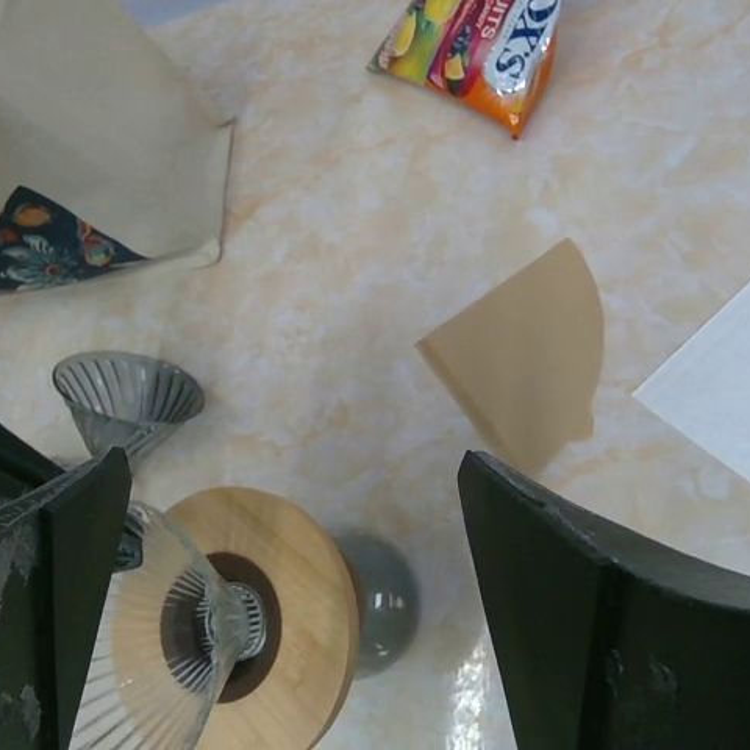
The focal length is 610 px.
The range from the camera to the white sheet is thirty-three centimetres.
The filter measures ten centimetres across.
The camera sees the filter at a depth of thirty-eight centimetres.
